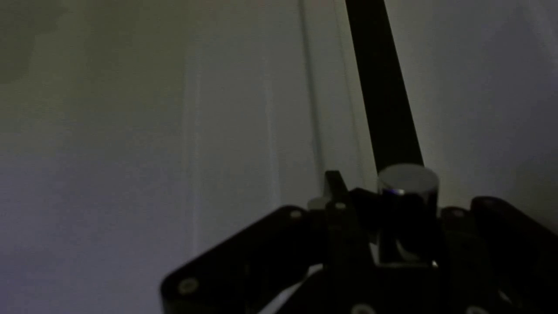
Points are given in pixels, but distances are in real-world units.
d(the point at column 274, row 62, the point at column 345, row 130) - 83 mm
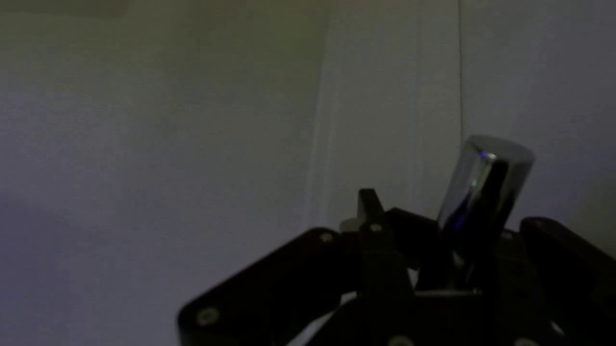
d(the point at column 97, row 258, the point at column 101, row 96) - 170 mm
